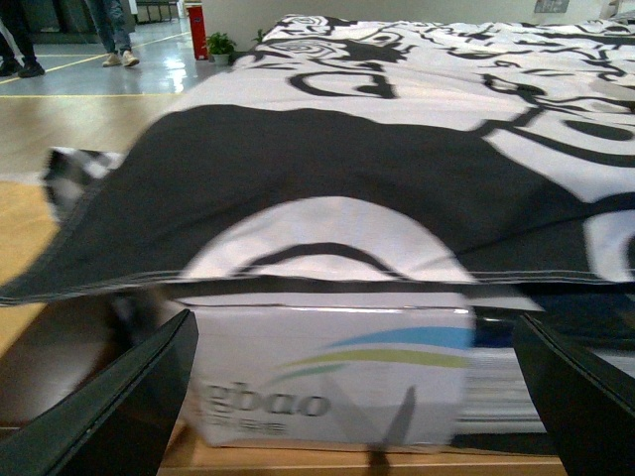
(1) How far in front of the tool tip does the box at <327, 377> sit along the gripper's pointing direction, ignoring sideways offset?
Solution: 6 centimetres
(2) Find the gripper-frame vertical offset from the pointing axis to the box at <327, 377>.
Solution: down: 9 centimetres
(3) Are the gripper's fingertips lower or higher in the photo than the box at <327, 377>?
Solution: higher
